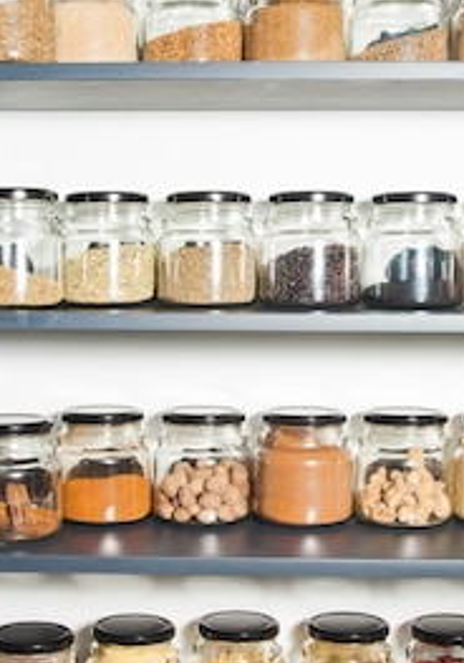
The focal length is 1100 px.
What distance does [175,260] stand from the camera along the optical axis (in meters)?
1.49

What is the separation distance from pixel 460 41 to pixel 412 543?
68cm

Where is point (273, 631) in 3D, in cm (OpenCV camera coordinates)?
(6, 42, 153)

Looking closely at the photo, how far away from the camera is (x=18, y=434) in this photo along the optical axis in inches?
58.0

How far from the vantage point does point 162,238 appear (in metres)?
1.54

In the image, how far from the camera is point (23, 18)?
1.45m

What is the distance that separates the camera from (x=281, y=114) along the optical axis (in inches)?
64.8

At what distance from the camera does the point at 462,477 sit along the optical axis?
1.50 meters

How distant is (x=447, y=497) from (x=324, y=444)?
19cm

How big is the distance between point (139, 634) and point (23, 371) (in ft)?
1.44

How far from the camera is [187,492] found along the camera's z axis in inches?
60.2

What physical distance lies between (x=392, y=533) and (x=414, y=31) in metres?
0.68

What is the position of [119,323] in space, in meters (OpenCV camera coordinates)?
(-0.14, -0.01, 1.40)

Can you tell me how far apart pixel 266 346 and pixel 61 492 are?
14.4 inches

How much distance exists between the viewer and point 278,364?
167cm

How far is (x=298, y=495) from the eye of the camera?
149 cm

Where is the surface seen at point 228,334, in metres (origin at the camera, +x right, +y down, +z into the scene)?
(0.00, 0.00, 1.67)

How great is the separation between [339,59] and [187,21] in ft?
0.70
